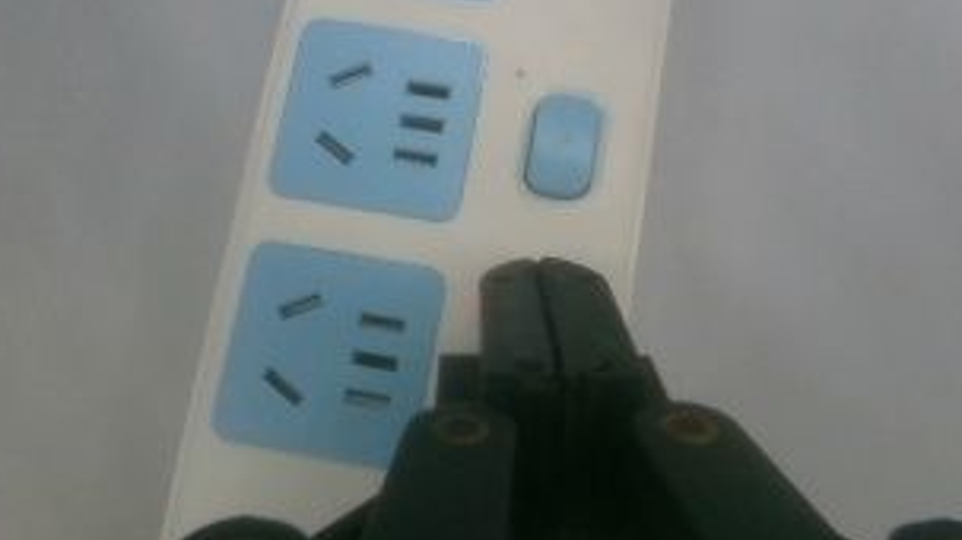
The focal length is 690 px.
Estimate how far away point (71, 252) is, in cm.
14.8
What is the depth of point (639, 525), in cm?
7.3
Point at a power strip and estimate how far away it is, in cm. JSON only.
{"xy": [455, 135], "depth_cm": 12.1}
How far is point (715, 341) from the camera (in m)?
0.143
